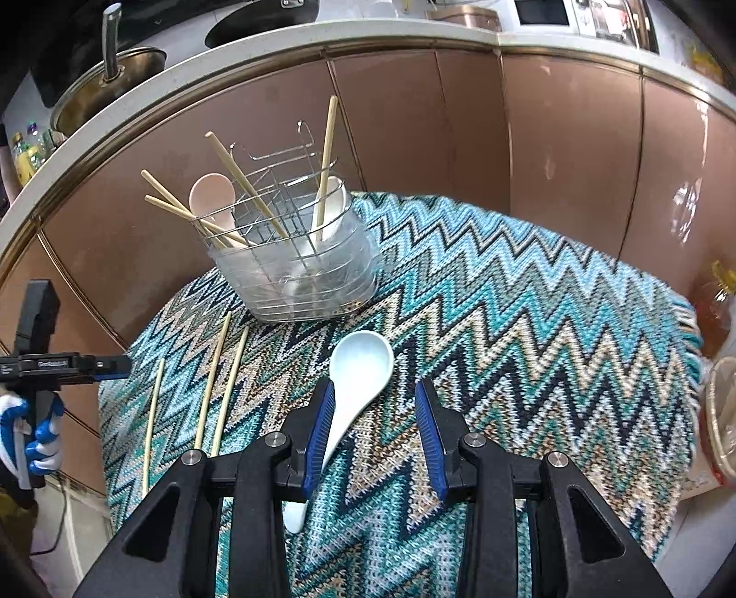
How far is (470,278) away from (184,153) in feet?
1.40

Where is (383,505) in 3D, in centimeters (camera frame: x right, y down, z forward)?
(0.6, 11.2, 13.9)

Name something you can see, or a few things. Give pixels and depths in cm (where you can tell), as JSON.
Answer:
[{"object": "pan", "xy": [105, 83]}, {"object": "wire utensil caddy", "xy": [298, 257]}, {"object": "pale blue spoon", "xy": [359, 368], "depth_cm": 19.8}, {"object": "zigzag cloth", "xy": [529, 322], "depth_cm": 20.5}]

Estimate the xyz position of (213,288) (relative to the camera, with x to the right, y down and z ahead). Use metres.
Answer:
(-0.230, -0.036, 0.360)

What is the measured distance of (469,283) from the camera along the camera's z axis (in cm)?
25.3

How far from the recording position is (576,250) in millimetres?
249

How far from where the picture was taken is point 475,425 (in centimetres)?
16.1

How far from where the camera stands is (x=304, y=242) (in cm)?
19.8

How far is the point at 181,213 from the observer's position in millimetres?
184

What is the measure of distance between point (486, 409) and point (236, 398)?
0.20 meters

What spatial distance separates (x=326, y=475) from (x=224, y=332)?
0.647 ft

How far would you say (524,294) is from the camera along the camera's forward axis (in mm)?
227

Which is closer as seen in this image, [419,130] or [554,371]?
[554,371]

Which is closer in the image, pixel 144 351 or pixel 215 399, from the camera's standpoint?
pixel 215 399

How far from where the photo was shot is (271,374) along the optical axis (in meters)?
0.23

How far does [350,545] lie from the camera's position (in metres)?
0.12

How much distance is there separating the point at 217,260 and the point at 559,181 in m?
0.93

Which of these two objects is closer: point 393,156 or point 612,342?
point 612,342
